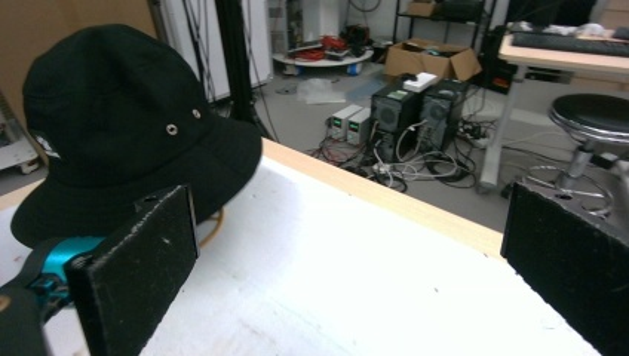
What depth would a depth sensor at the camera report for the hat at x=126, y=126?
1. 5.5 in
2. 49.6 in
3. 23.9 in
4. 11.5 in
4. 11.5 in
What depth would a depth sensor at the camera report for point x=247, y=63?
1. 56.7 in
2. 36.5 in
1. 56.7 in
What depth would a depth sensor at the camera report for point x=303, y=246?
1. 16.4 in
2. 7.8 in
1. 16.4 in
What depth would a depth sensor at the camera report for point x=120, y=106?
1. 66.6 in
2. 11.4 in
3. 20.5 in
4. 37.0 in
2. 11.4 in
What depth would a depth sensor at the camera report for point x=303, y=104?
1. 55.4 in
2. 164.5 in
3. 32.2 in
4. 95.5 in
4. 95.5 in
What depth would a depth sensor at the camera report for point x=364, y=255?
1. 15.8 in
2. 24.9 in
1. 15.8 in
